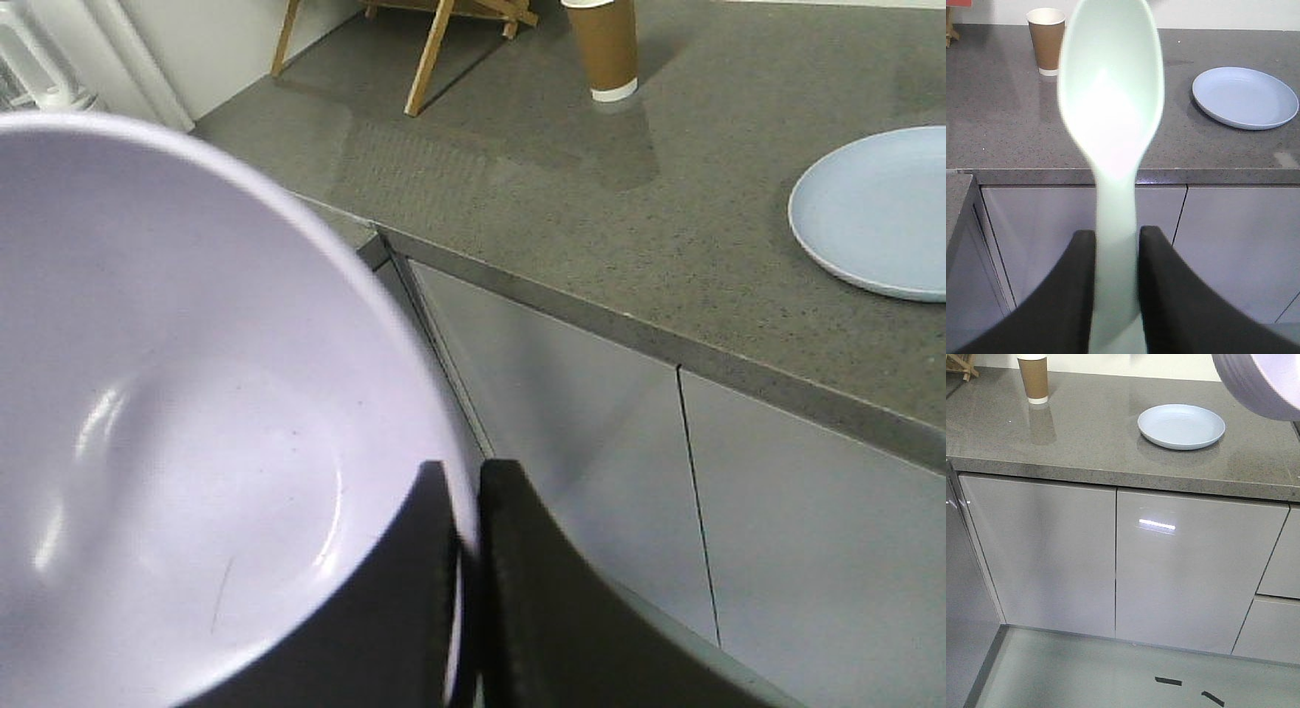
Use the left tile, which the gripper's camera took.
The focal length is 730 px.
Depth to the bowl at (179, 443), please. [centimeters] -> 17.1
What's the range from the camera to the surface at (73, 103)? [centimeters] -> 103.0
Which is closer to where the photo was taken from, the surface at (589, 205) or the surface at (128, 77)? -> surface at (589, 205)
